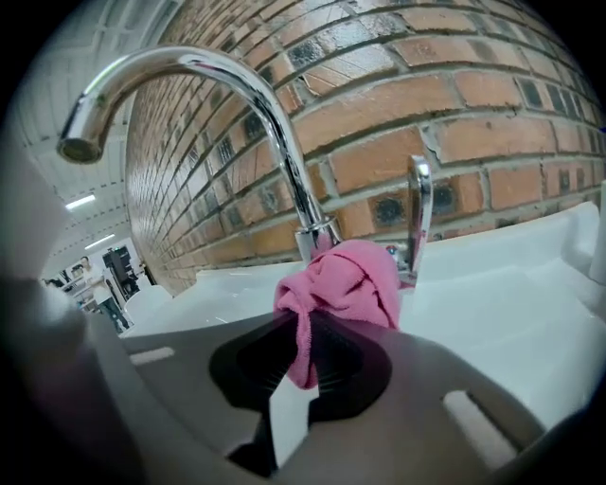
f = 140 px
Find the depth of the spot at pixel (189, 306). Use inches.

11.8 in

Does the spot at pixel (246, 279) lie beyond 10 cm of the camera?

Yep

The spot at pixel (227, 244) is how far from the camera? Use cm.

30.9 cm

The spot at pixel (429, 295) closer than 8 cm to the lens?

Nope

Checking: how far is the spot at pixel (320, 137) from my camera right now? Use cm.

15.2 cm

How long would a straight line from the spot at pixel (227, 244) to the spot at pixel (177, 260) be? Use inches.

21.3 in

